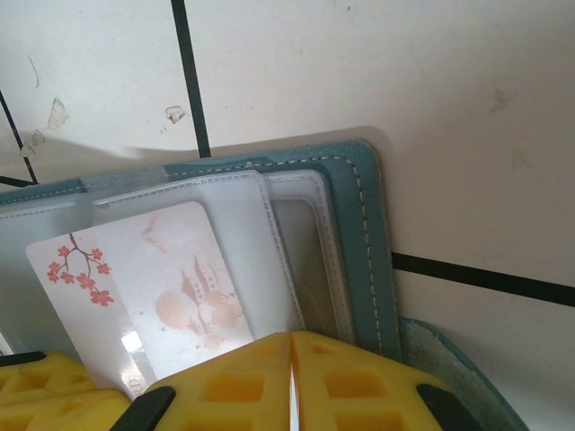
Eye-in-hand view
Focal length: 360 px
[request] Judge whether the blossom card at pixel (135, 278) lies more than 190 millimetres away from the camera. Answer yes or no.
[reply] No
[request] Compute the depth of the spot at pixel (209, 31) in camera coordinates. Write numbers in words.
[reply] Seventy-five millimetres
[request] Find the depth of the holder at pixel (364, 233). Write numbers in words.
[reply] Seventy-two millimetres
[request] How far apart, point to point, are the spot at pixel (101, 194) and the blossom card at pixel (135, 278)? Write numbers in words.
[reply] Twenty-six millimetres
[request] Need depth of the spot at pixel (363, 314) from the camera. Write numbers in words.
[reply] Seventy-nine millimetres
